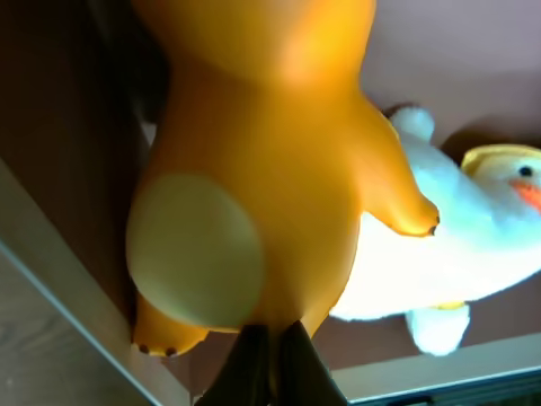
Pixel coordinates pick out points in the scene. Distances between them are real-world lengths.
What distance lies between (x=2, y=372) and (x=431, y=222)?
1.062ft

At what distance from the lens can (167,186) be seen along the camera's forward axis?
0.084m

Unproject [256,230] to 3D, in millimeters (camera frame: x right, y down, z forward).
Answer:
(-3, 6, 81)

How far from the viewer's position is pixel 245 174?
0.081 metres

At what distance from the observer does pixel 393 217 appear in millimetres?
99

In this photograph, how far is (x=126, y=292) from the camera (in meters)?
0.106

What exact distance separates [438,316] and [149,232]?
0.110 meters

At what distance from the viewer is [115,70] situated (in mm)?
134

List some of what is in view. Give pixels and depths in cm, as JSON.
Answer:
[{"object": "orange toy", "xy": [265, 158], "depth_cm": 8.2}, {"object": "yellow cap", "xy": [519, 150], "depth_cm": 14.6}, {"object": "duck", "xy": [444, 254], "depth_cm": 12.4}]

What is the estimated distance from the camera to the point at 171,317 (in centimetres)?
9.1

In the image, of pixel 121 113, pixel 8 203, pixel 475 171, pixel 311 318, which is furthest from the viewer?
pixel 475 171

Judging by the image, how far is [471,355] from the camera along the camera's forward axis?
0.140m

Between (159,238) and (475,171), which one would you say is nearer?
(159,238)

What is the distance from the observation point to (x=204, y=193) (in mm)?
81

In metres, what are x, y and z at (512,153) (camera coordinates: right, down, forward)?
(0.100, -0.020, 0.148)

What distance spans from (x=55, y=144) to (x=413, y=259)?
0.364ft

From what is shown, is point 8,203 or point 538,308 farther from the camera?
point 538,308
